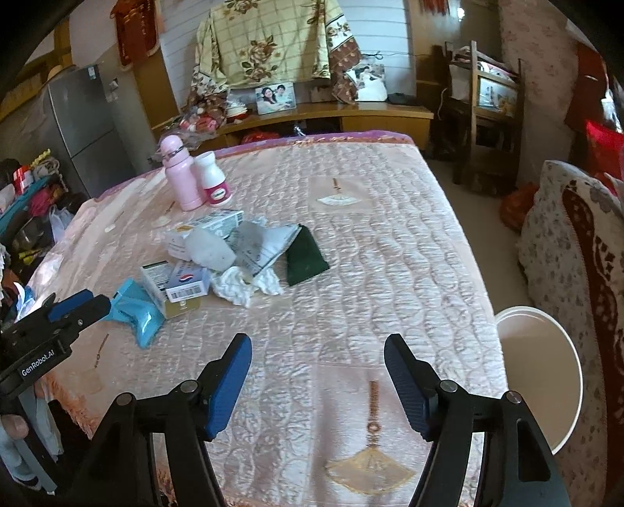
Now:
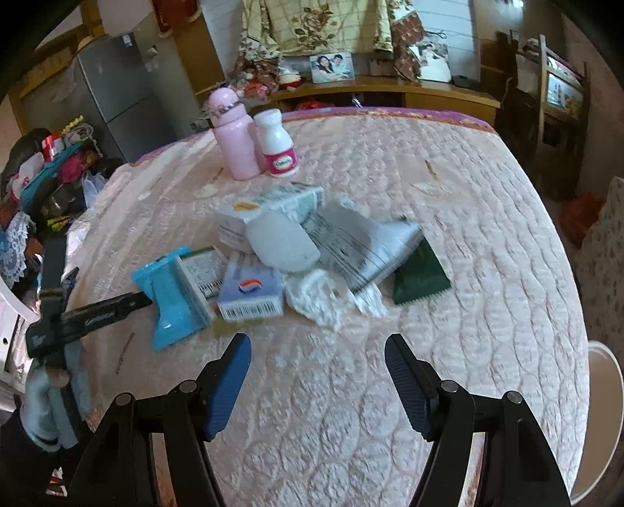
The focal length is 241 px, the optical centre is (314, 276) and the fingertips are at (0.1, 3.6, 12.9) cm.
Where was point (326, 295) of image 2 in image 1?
[238, 282]
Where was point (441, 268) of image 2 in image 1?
[321, 255]
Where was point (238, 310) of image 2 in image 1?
[178, 294]
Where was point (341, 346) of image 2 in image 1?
[251, 318]
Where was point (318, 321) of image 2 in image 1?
[234, 302]
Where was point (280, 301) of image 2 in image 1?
[206, 287]
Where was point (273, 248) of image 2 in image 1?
[201, 253]
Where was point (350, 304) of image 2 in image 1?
[256, 288]
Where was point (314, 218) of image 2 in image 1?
[234, 233]
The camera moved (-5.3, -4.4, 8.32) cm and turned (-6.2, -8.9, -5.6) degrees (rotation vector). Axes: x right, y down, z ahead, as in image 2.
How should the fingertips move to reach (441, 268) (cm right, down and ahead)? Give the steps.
In image 1: (321, 255)
Lens distortion: too large to triangulate
Depth by eye ≈ 18.2 cm
Right of the camera ≈ 10.7 cm
Down from the camera ≈ -0.7 cm
Offset = (right, down, depth) − fingertips = (10.7, -0.7, 18.2) − (0.1, 3.6, 12.9) = (10.6, -4.3, 5.3) cm
Between the fingers? no
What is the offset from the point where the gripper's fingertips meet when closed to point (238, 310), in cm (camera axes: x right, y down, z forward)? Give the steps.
In image 1: (178, 294)
Lens distortion: noticeable, but triangulation still works here
Without the rotation = (178, 294) rotated by (6.2, 8.9, 5.6) degrees = (224, 257)
Shift in y = 257 − 310 = -53 px
Pixels from centre = 257 − 276 = -19 px
Depth = (focal length × move down − pixels from centre × move ahead) ÷ shift = (241 × (-4.4) − (-19) × 8.32) ÷ (-53) = (-1060.4 − (-158.08)) ÷ (-53) = -902.32 ÷ (-53) = 17.0 cm
Right of the camera ≈ -5.6 cm
Down from the camera ≈ 2.5 cm
Offset = (right, down, depth) − fingertips = (-5.6, 2.5, 17.0) − (0.1, 3.6, 12.9) = (-5.7, -1.1, 4.1) cm
Between the fingers? no
